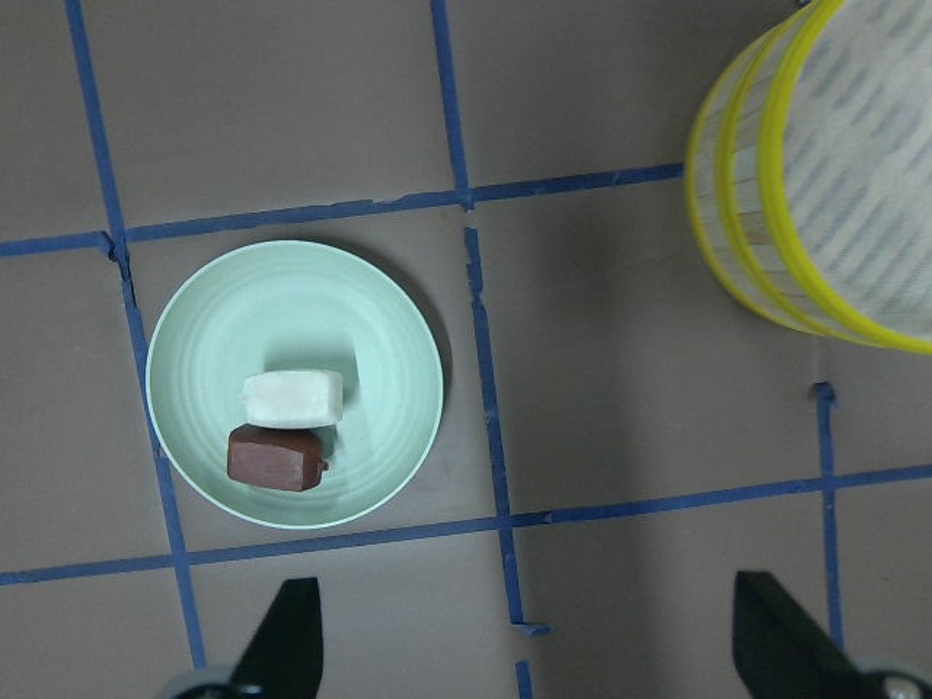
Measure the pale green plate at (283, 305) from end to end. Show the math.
True span ≈ 19.8 cm
Edges: (147, 384), (441, 384)
Apparent span = 441 - 147 = 294 px
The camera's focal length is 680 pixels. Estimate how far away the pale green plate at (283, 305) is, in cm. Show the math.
Distance from the camera = focal length * true span / apparent span = 680 * 19.8 / 294 = 45.8 cm
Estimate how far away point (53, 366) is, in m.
0.478
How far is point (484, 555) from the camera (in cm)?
50.4
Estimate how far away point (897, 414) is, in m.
0.494
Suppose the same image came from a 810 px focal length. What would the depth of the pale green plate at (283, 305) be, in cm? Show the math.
Distance from the camera = focal length * true span / apparent span = 810 * 19.8 / 294 = 54.6 cm
